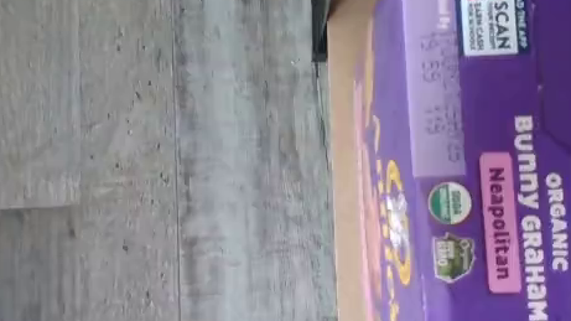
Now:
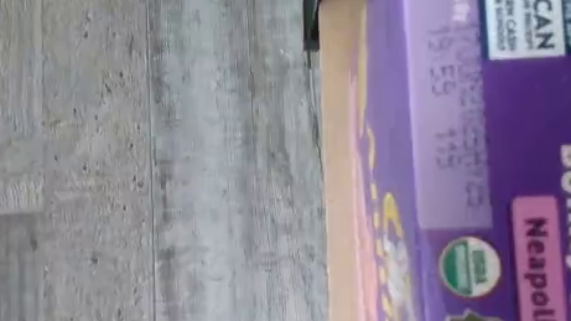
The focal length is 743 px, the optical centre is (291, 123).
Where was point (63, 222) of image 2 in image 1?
[98, 214]
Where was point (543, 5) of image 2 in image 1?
[502, 17]
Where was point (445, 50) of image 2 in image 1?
[432, 49]
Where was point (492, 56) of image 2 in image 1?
[466, 53]
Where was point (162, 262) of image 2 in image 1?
[186, 249]
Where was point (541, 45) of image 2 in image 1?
[501, 45]
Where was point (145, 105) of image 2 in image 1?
[171, 110]
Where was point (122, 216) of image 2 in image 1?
[150, 209]
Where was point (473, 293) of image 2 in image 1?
[452, 221]
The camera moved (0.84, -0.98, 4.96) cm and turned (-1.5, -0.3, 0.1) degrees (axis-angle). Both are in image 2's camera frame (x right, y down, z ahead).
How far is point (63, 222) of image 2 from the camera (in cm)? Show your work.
Same point in image 1: (98, 214)
Lens distortion: small
Corrected for the turn = (98, 214) rotated by (1.5, 0.3, -0.1) degrees = (103, 195)
Parallax in x = 103 - 63 = 40 px
Pixels from centre = 103 - 291 = -188 px
Depth = (focal length * move right - pixels from centre * move ahead) / parallax = (743 * 0.84 - (-188) * 4.96) / 40 = (624.12 - (-932.48)) / 40 = 1556.6 / 40 = 38.9 cm
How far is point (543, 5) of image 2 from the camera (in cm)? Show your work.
Same point in image 1: (502, 17)
Lens distortion: small
Corrected for the turn = (502, 17) rotated by (1.5, 0.3, -0.1) degrees = (507, -3)
Parallax in x = 507 - 543 = -36 px
Pixels from centre = 507 - 291 = 216 px
Depth = (focal length * move right - pixels from centre * move ahead) / parallax = (743 * 0.84 - 216 * 4.96) / (-36) = (624.12 - 1071.36) / (-36) = -447.24 / (-36) = 12.4 cm
